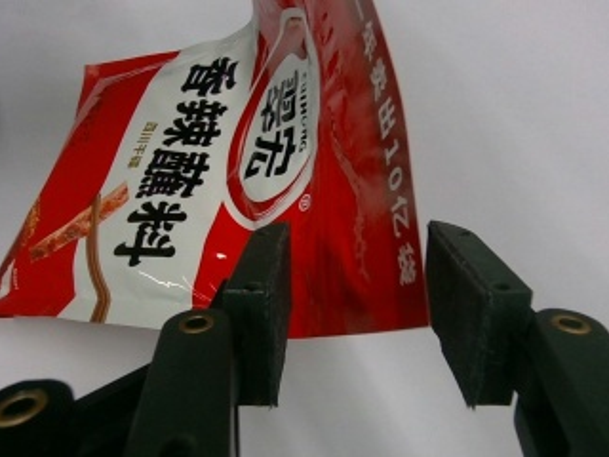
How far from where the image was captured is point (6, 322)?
19.4cm

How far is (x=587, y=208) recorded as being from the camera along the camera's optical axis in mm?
208

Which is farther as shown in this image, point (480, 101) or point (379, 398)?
point (480, 101)

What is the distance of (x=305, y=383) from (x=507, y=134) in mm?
178

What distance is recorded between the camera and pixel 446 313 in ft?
0.288

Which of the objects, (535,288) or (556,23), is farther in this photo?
(556,23)

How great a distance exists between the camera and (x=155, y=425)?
0.051 m

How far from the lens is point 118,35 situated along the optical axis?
28.8cm

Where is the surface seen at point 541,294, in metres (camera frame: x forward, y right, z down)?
(0.188, 0.111, 0.031)

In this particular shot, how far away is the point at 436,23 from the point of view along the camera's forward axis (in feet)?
0.927

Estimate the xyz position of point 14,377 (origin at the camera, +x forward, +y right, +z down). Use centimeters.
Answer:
(18.3, -12.4, 6.4)

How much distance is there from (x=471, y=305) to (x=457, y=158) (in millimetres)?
169

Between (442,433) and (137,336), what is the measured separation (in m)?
0.137

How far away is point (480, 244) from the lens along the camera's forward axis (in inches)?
3.42

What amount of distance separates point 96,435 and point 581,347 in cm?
7.5

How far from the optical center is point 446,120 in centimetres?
24.1

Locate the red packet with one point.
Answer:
(236,162)

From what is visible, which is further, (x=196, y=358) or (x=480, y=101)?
(x=480, y=101)
